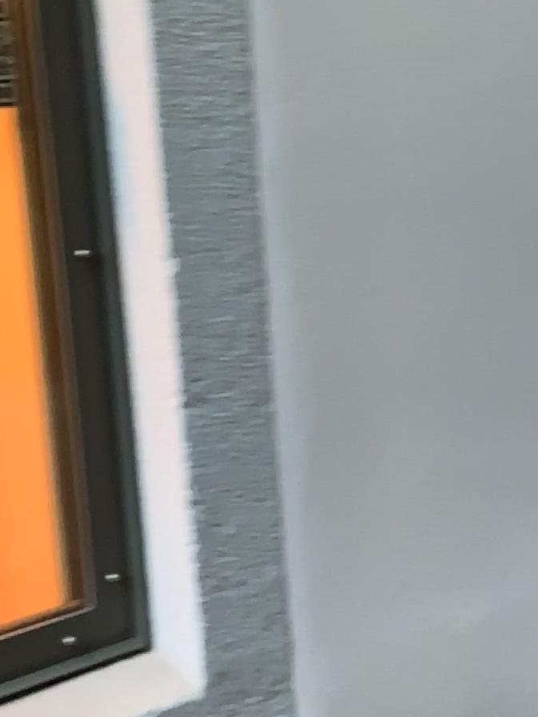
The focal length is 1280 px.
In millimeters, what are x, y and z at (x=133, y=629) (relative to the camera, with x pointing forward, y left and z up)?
(1887, 196, -393)

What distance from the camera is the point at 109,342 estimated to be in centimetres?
180

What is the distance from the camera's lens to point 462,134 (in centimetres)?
191

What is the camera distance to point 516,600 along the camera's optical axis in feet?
6.97

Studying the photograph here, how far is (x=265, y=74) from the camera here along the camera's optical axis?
1.70 meters

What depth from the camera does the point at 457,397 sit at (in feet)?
6.51

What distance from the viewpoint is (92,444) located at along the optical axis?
1.85 metres

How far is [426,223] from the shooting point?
6.23 ft

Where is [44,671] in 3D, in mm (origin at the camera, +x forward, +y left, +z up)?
(1832, 315, -439)

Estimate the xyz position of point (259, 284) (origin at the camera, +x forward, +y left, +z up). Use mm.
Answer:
(1750, 13, 103)

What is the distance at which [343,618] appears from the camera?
193cm

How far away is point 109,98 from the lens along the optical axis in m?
1.68
